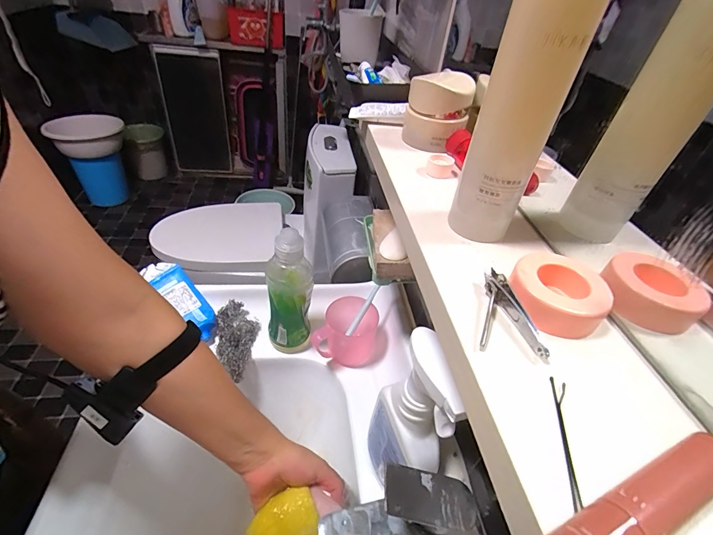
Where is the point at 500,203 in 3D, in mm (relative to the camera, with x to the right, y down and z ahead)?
(92, -41, 230)

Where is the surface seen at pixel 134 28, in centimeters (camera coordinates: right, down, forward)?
(-122.7, -131.9, 197.5)

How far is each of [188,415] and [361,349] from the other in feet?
1.05

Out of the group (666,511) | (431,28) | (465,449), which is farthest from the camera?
(431,28)

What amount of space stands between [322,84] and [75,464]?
183.8 centimetres

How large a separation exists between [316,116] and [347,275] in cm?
169.9

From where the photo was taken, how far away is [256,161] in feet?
8.11

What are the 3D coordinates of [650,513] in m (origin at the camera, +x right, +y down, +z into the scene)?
(0.094, 0.079, 0.115)

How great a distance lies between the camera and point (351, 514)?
33.9cm

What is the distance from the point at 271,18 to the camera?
1.90 m

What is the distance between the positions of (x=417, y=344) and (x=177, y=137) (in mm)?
2501

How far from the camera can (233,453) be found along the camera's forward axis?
15.14 inches

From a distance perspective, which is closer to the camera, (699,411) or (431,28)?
(699,411)

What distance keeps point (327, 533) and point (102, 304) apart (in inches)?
11.26

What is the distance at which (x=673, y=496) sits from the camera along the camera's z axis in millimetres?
119

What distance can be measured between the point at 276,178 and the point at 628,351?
8.246 feet

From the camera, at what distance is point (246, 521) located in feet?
1.87

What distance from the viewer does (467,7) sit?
183.3cm

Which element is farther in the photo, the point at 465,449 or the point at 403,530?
the point at 465,449

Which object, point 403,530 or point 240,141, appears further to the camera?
point 240,141

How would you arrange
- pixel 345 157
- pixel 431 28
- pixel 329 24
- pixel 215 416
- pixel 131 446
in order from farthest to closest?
pixel 329 24, pixel 345 157, pixel 431 28, pixel 131 446, pixel 215 416

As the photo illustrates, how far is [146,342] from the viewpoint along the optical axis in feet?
1.08

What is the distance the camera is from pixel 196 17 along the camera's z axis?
195.4 centimetres
